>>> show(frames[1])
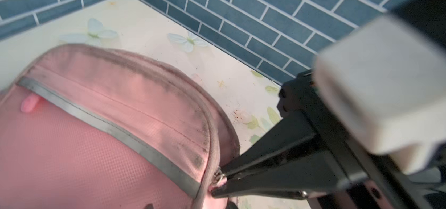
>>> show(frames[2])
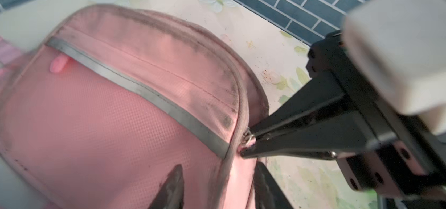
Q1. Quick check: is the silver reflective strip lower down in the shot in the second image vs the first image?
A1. no

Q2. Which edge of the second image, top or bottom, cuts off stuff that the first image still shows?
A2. top

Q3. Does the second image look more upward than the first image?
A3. no

